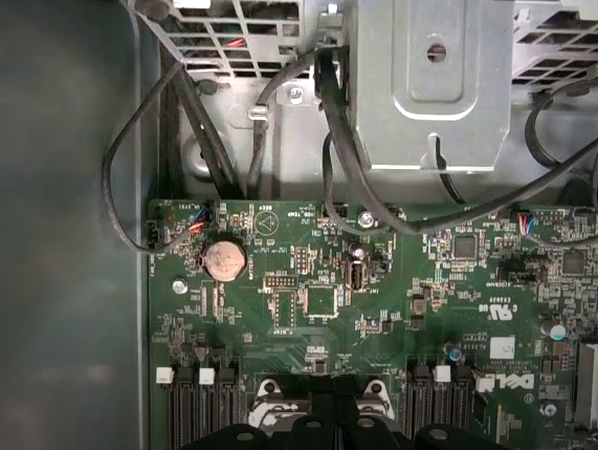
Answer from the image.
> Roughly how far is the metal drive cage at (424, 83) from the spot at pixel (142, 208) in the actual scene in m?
0.147 meters
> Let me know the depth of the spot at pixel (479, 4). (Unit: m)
0.128 meters
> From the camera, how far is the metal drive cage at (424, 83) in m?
0.129 meters
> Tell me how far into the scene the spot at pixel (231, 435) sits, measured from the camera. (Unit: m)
0.104 meters
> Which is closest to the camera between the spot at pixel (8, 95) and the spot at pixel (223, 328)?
the spot at pixel (8, 95)
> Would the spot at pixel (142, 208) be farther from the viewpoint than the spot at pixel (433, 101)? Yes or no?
yes
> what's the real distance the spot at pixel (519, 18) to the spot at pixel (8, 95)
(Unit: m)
0.161 meters
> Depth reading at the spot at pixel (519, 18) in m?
0.139 meters
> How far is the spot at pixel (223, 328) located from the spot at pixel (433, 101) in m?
0.152 meters
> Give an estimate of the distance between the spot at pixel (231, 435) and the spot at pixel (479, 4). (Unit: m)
0.145 meters
